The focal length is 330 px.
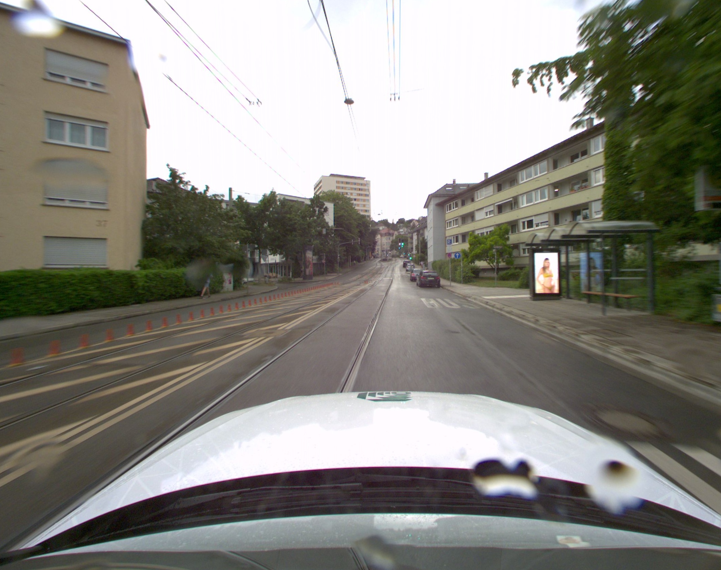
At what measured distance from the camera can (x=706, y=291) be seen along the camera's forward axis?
7296mm

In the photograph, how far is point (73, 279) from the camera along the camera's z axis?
13.1 metres

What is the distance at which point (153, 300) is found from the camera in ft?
57.7

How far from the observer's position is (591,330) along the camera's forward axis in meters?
6.93

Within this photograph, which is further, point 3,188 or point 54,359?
point 3,188

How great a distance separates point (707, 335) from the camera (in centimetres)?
593

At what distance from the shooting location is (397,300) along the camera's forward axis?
15620 mm

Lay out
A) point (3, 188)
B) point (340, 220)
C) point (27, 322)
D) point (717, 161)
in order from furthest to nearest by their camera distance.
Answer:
point (340, 220) > point (3, 188) > point (27, 322) > point (717, 161)

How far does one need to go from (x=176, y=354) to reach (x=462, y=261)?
31759 millimetres

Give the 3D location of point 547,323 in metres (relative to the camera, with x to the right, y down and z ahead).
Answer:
(4.81, 0.97, 8.20)

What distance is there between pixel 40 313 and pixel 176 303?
4848mm

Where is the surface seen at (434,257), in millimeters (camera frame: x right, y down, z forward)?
(13219, -4941, 57484)

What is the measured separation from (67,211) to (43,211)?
2.59 ft

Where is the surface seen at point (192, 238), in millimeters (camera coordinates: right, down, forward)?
(-11912, -3330, 24139)

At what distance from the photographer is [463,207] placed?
48.8m

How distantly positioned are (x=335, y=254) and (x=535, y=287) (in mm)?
52236

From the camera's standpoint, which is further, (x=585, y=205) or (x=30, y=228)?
(x=585, y=205)

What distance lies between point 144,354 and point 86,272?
33.8ft

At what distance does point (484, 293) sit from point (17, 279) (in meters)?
18.6

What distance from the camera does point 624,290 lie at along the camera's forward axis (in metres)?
11.1

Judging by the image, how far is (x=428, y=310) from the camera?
11648mm

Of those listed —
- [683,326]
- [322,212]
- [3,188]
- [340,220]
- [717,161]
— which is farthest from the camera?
[340,220]

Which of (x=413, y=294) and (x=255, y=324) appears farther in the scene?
(x=413, y=294)
